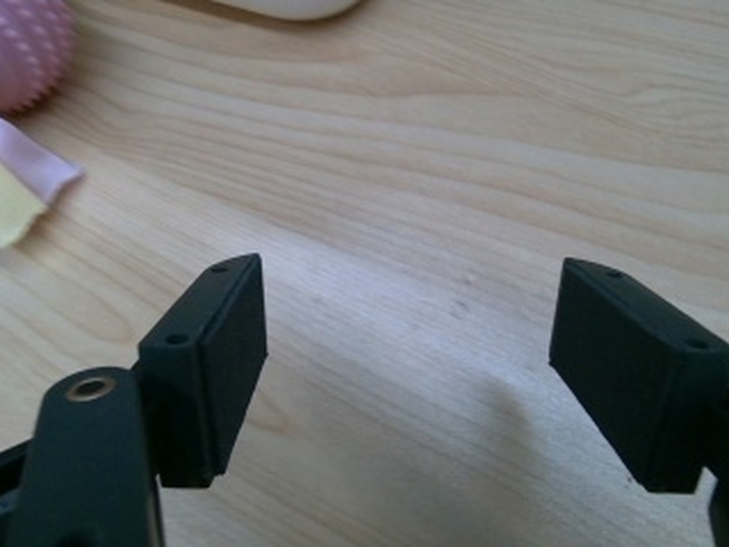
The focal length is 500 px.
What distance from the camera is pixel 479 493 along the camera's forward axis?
0.351ft

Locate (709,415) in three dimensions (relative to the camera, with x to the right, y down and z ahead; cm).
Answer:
(4.9, 2.0, 7.0)

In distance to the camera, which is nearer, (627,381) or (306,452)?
(627,381)

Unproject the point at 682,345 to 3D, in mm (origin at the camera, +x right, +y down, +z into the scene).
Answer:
(45, 10, 69)

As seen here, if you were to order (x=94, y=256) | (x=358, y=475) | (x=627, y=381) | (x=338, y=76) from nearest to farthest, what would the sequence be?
(x=627, y=381)
(x=358, y=475)
(x=94, y=256)
(x=338, y=76)

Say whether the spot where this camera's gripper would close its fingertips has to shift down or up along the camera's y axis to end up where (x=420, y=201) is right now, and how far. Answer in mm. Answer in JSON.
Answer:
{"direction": "up", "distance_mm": 30}

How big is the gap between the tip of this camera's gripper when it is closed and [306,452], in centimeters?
4.0

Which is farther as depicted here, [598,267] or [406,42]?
[406,42]

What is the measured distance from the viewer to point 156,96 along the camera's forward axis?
0.175 meters

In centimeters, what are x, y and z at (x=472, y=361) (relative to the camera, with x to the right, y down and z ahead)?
(2.7, 2.2, 12.2)

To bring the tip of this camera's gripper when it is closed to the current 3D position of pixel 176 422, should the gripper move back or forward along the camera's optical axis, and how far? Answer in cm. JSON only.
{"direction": "back", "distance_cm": 4.2}

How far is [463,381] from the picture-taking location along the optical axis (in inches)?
4.72

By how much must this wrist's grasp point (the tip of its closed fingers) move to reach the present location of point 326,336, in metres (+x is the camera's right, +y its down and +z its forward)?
(-0.019, 0.007, 0.015)

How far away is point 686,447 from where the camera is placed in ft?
0.235

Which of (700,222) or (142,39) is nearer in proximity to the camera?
(700,222)

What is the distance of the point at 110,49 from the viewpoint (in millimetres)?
190

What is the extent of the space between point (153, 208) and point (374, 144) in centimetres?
7.1

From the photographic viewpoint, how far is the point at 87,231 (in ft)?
0.479

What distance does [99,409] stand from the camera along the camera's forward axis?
6.2 cm

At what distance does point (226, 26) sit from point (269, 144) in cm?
6.9

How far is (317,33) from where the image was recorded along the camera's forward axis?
19.1 centimetres

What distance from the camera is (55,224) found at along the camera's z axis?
14.8cm

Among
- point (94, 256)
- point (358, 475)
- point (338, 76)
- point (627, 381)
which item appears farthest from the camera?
point (338, 76)

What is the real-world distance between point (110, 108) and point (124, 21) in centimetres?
5.1

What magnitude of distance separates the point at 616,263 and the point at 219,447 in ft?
0.373

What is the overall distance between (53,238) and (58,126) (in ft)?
0.160

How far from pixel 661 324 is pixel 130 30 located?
21.0 cm
